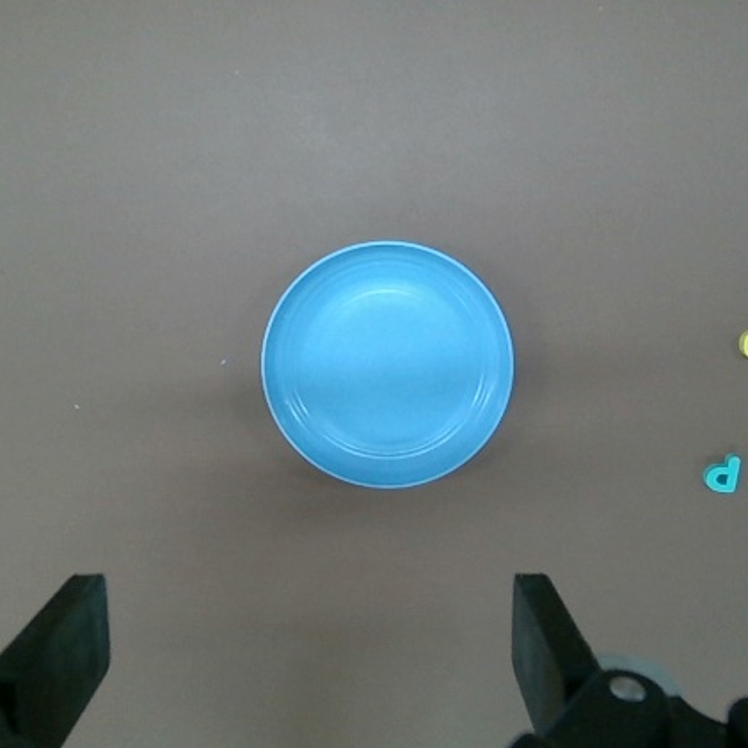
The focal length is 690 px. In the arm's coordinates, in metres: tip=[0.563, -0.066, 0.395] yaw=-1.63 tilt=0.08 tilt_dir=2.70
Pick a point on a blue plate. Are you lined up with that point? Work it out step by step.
Blue plate: at (388, 343)
Going straight down, the gripper lands at: (357, 327)
Gap right in the picture ≈ 0.024 m
Gap up in the picture ≈ -0.014 m
Picture right, in the arm's axes = (cos(yaw), sin(yaw)) = (cos(-1.63), sin(-1.63)) = (-0.059, -0.998)
Picture up, in the arm's axes = (-sin(yaw), cos(yaw)) = (0.998, -0.059)
Move = gap right × picture right + gap up × picture up = 0.024 × (-0.059, -0.998) + (-0.014) × (0.998, -0.059) = (-0.015, -0.023) m
Target = tip + move = (0.563, -0.066) + (-0.015, -0.023) = (0.548, -0.089) m
Length of the move = √((-0.015)² + (-0.023)²) = 0.027 m
Lined up (within 0.02 m)? 0.027 ≥ 0.02, so no
